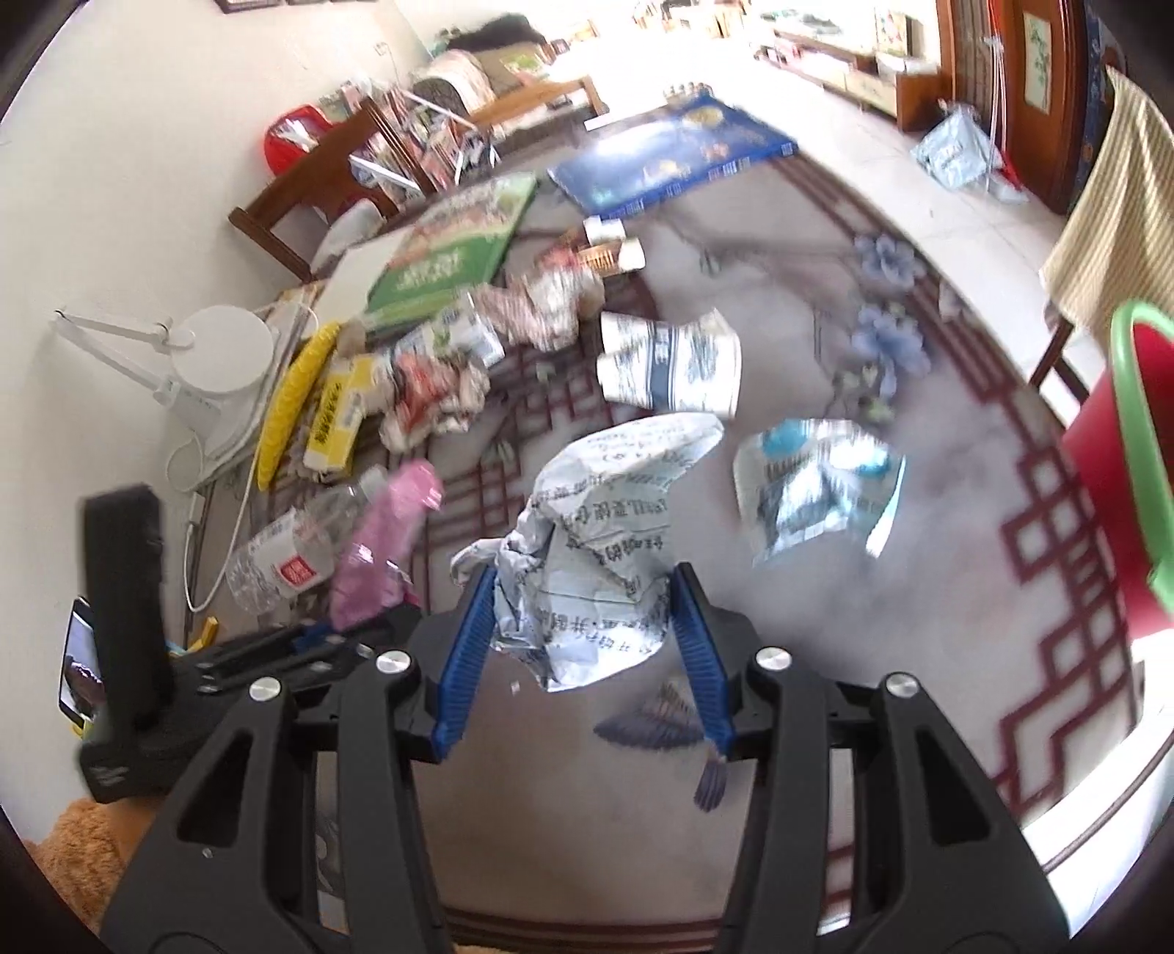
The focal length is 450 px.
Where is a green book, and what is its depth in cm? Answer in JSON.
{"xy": [456, 250], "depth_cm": 45.6}
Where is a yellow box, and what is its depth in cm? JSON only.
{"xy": [338, 412], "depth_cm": 36.8}
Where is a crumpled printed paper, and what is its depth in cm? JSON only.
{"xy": [610, 529], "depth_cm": 10.6}
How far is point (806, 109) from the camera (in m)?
1.740
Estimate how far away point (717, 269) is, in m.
0.321
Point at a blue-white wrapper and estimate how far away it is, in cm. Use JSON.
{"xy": [815, 485], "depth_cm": 19.8}
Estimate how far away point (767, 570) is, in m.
0.215
